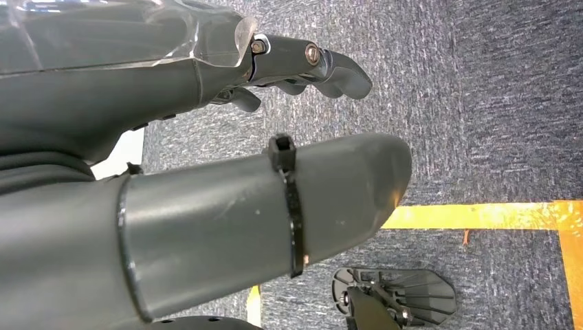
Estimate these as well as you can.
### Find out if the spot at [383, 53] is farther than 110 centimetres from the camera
No

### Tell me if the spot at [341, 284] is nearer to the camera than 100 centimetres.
Yes

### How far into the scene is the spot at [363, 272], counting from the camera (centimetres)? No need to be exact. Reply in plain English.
In this image, the depth of the spot at [363, 272] is roughly 58 centimetres.

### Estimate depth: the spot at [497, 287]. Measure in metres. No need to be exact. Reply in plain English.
From the lens, the spot at [497, 287] is about 0.47 metres away.

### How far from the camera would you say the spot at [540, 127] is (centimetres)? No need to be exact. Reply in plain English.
The depth of the spot at [540, 127] is 47 centimetres.

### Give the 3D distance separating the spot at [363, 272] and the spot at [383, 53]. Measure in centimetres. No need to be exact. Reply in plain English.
A straight line from the spot at [363, 272] to the spot at [383, 53] would be 45 centimetres long.

